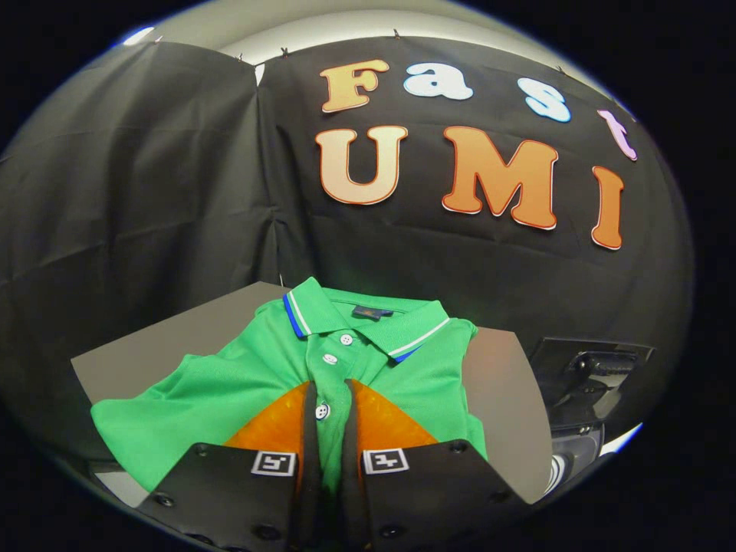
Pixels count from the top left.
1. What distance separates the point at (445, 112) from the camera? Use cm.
Its depth is about 63.7 centimeters.
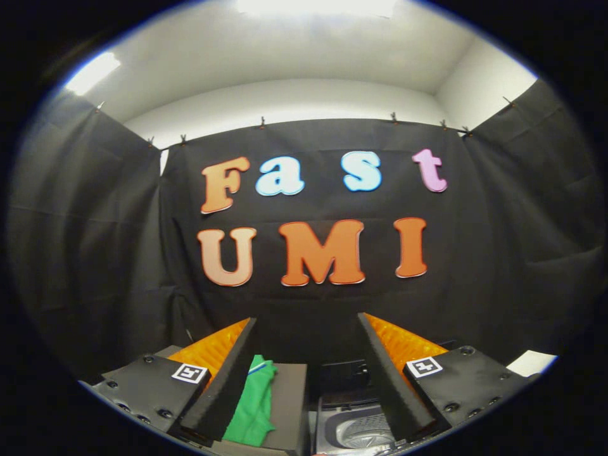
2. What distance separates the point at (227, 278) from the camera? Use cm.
Its depth is about 98.5 centimeters.
